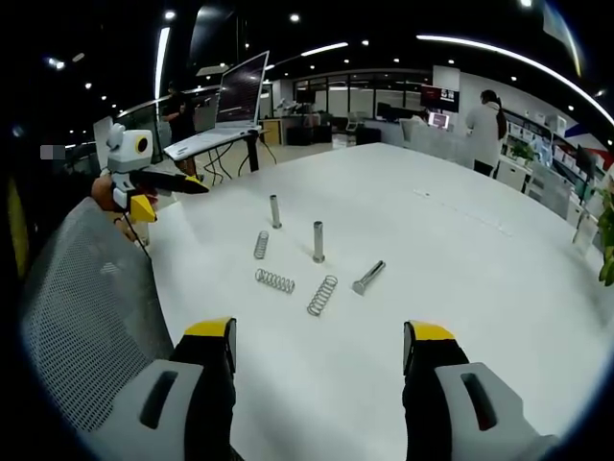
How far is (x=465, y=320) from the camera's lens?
179mm

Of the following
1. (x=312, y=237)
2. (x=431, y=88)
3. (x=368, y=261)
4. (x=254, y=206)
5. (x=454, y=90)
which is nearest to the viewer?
(x=368, y=261)

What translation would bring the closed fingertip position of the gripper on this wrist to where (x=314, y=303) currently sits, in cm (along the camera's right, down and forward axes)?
(-0.4, 1.8, 9.7)

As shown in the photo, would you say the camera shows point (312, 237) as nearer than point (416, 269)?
No

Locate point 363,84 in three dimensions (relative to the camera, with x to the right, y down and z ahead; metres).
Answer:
(1.330, -4.085, 4.351)

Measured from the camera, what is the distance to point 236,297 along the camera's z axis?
0.229 m

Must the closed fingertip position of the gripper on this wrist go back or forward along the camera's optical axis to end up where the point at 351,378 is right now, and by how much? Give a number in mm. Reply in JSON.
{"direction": "forward", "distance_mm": 23}

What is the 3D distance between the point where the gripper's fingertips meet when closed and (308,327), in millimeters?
81

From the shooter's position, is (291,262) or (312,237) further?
(312,237)

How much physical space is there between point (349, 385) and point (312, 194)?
0.396 m

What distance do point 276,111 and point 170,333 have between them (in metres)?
6.087

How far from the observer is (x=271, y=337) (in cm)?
18.7

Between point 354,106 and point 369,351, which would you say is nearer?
point 369,351

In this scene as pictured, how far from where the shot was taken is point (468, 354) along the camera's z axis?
142 millimetres

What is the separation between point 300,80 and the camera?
4.858m

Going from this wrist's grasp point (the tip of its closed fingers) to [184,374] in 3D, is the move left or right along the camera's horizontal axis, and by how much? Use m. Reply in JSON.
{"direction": "left", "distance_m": 0.052}

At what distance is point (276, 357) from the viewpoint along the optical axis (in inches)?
6.61

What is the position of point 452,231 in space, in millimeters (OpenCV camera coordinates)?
(268, -5, 330)

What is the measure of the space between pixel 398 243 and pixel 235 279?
0.251 meters

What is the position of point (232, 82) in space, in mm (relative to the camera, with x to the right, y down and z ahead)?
(-295, -550, 537)

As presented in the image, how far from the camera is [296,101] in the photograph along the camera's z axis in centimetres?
479.1

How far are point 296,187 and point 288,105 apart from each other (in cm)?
557.2

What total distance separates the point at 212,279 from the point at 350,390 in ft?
0.722

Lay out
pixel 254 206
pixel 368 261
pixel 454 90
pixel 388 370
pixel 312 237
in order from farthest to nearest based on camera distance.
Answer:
pixel 454 90
pixel 254 206
pixel 312 237
pixel 368 261
pixel 388 370

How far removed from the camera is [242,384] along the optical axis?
0.141 m

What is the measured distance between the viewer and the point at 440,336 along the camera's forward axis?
0.074 metres

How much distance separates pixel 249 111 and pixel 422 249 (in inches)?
22.14
